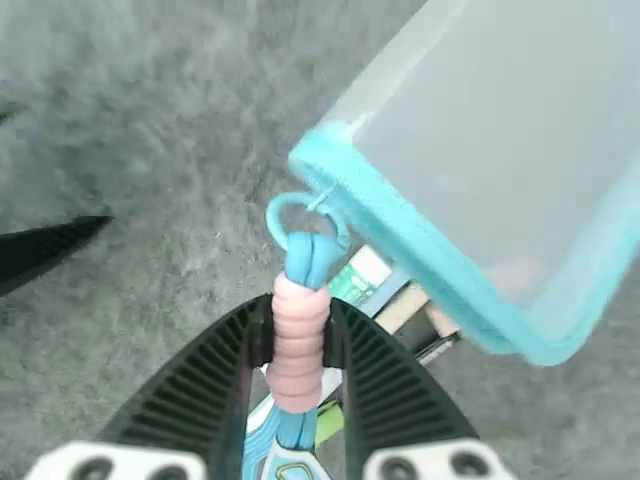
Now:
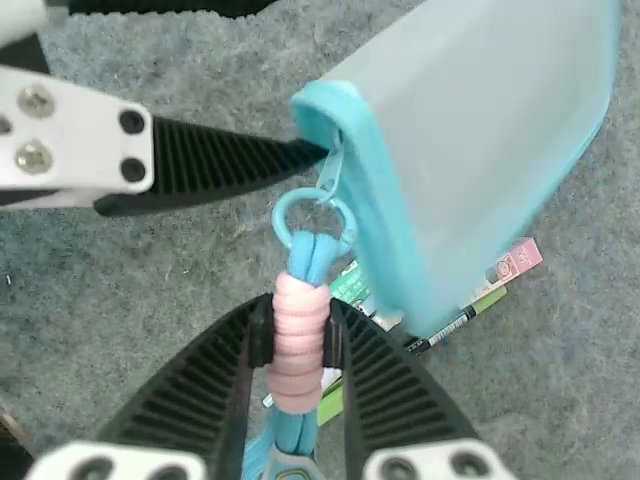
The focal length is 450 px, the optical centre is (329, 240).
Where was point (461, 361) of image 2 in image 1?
[447, 384]
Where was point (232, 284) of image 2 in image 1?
[187, 325]
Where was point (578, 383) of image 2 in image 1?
[580, 397]
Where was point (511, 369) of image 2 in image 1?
[504, 388]
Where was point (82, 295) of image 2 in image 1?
[32, 348]
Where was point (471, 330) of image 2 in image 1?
[458, 351]
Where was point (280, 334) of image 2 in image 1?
moved
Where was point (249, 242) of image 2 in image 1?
[201, 279]
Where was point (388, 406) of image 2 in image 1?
on the gripper
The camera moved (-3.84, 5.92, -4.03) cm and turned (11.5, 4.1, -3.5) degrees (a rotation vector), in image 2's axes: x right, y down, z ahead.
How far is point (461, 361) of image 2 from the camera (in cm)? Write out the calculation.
Same point in image 1: (447, 384)
Lens distortion: small
Corrected for the turn = (447, 384) rotated by (-11.5, -4.1, 3.5) degrees = (410, 495)
Disparity in y = 495 - 361 = 134 px
Pixels from centre = 495 - 240 = 255 px
Depth = (focal length × move down - pixels from centre × move ahead) / disparity = (450 × 5.92 - 255 × (-4.03)) / 134 = (2664 - (-1027.65)) / 134 = 3691.65 / 134 = 27.5 cm
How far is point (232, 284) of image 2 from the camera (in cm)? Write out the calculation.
Same point in image 1: (187, 325)
Lens distortion: small
Corrected for the turn = (187, 325) rotated by (-11.5, -4.1, 3.5) degrees = (132, 416)
Disparity in y = 416 - 284 = 132 px
Pixels from centre = 416 - 240 = 176 px
Depth = (focal length × move down - pixels from centre × move ahead) / disparity = (450 × 5.92 - 176 × (-4.03)) / 132 = (2664 - (-709.28)) / 132 = 3373.28 / 132 = 25.6 cm
